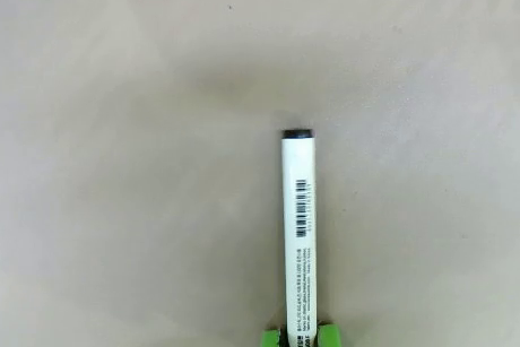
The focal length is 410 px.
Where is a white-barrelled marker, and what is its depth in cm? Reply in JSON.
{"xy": [297, 141], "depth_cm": 12.9}
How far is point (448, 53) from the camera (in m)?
0.125
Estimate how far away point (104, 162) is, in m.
0.138
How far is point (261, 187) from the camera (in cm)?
14.0
